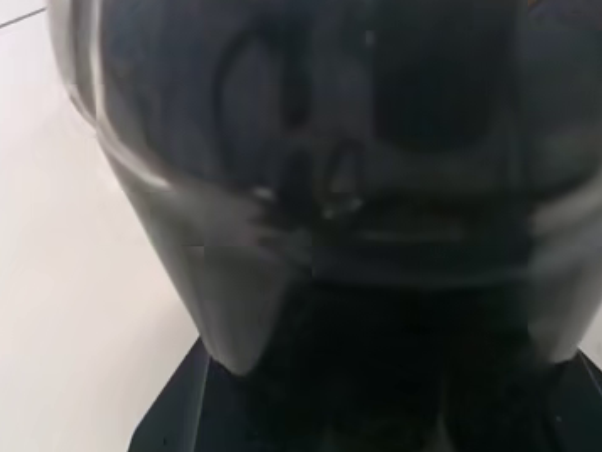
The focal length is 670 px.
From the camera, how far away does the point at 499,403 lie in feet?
0.217

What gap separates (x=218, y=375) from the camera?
2.84 inches

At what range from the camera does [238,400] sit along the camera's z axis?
6.9 centimetres

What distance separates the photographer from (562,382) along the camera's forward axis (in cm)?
7.2

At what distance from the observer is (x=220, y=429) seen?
0.066 metres
